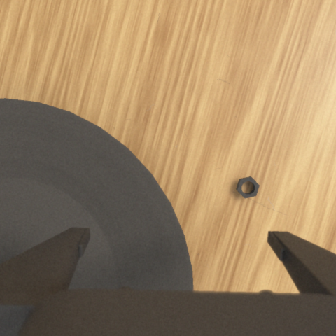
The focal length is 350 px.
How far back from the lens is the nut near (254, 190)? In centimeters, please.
23.3 cm.

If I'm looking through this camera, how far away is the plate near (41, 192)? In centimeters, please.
The camera is 24.2 cm from the plate near (41, 192).

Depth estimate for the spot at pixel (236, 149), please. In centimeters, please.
Looks like 23.8 cm.

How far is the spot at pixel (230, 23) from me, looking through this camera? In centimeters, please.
Its depth is about 23.3 cm.

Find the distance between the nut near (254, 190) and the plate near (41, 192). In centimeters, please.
Just about 14.7 cm.

